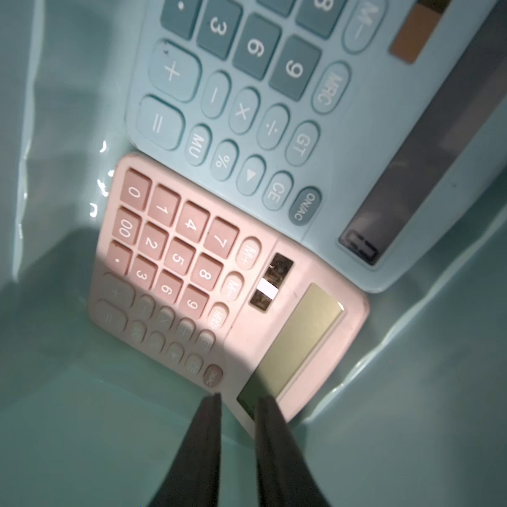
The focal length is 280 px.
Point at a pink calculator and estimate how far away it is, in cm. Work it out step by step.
Location: (209, 291)
Opposite edges: (104, 217), (328, 376)
Apparent span = sqrt((328 - 104)^2 + (376 - 217)^2) = 275 px
Physical span: about 14.3 cm
Depth = focal length * physical span / apparent span = 280 * 14.3 / 275 = 14.6 cm
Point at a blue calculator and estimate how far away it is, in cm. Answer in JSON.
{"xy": [347, 115], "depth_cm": 11.1}
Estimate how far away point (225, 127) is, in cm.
12.3
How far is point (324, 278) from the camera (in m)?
0.14
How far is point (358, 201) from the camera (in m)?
0.12
